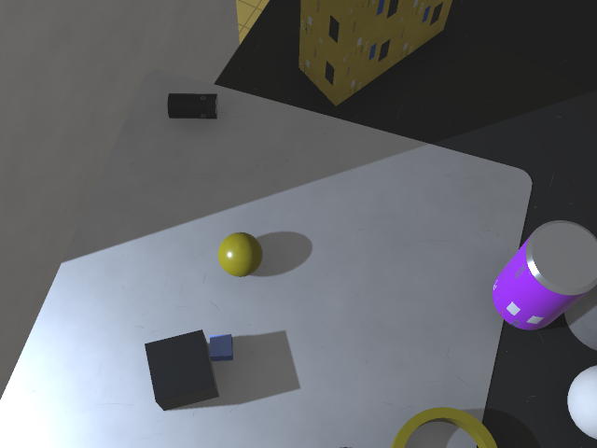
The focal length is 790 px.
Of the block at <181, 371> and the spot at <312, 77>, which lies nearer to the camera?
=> block at <181, 371>
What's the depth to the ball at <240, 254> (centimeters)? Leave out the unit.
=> 73.2
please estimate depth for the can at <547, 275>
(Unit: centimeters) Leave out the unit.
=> 64.4
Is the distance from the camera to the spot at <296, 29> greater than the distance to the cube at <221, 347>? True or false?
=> true
